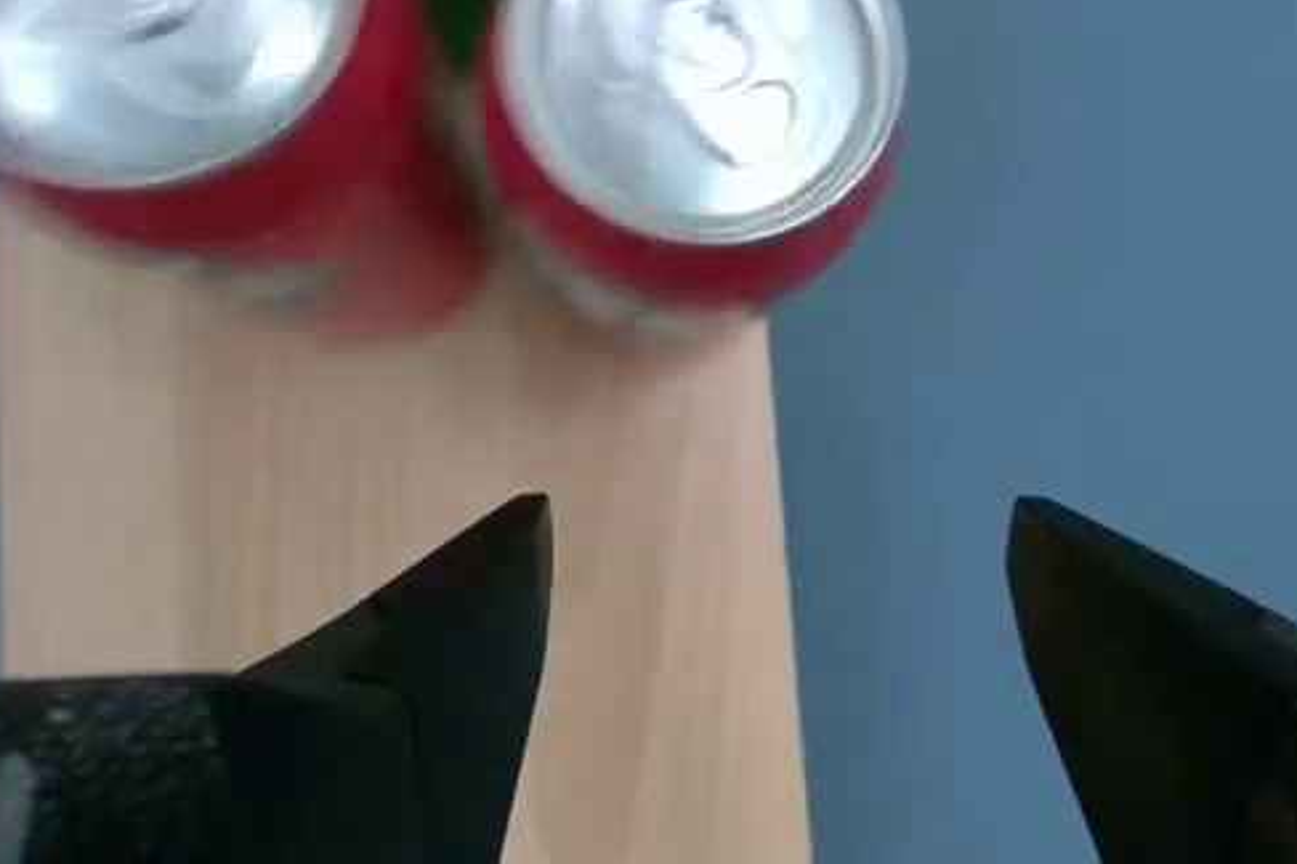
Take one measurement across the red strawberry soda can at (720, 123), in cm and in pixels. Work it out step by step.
Real span ≈ 5.7 cm
Opposite edges: (479, 123), (897, 123)
Span in pixels = 897 − 479 = 418 px
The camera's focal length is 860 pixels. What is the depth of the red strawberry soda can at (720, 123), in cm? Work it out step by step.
Depth = focal length × real span / span in pixels = 860 × 5.7 / 418 = 11.7 cm
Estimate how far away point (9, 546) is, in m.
0.205
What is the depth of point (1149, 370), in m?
0.303
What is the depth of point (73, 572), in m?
0.206
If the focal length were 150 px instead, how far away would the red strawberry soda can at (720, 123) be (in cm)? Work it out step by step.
Depth = focal length × real span / span in pixels = 150 × 5.7 / 418 = 2.0 cm
